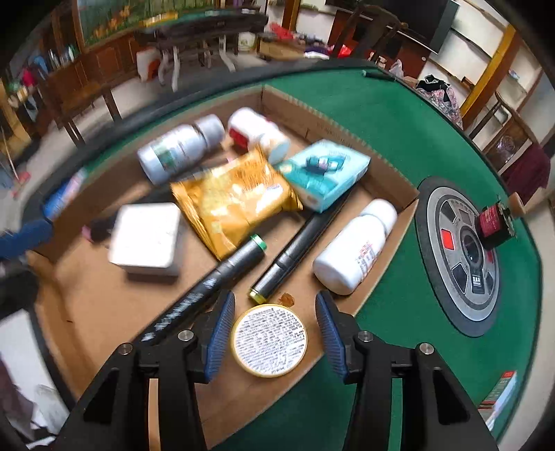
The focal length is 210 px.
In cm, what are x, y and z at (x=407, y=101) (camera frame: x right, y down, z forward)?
(29.8, -30.8, 33.2)

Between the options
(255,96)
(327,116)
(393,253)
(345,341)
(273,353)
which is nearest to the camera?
(345,341)

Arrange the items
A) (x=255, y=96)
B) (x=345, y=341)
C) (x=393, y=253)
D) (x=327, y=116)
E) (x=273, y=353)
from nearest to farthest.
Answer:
(x=345, y=341) → (x=273, y=353) → (x=393, y=253) → (x=255, y=96) → (x=327, y=116)

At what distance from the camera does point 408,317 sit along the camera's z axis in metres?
0.147

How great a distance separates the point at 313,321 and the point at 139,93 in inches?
94.14

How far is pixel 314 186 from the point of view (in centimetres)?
14.3

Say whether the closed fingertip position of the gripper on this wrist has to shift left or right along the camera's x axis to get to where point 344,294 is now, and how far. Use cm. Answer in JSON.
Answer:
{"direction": "right", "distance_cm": 4.5}

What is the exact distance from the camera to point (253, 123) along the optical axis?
6.38 inches

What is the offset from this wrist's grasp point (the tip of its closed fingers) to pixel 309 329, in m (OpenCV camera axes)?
(0.022, 0.022, 0.000)

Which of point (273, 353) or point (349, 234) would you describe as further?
point (349, 234)

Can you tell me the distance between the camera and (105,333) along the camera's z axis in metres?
0.108

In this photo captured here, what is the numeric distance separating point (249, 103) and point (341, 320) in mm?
222

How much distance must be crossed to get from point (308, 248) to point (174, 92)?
28.1 centimetres

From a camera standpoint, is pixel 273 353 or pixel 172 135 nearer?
pixel 273 353

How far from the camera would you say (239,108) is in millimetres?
193

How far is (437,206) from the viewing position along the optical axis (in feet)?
0.664

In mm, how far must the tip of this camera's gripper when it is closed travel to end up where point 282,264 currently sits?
22

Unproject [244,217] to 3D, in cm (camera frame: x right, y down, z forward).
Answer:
(-1.9, -1.4, 13.4)

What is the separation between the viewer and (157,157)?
0.456ft

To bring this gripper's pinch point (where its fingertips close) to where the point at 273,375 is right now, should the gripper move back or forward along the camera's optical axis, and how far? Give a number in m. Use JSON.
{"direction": "back", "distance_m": 0.038}

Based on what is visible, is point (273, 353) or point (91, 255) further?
point (91, 255)

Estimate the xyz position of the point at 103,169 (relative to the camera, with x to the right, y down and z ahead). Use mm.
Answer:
(-143, -59, 128)

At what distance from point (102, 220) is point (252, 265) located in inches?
5.10

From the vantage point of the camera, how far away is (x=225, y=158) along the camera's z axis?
0.180 m

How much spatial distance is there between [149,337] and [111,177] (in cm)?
13.6

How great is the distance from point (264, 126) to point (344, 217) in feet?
0.333

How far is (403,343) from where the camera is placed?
0.138m
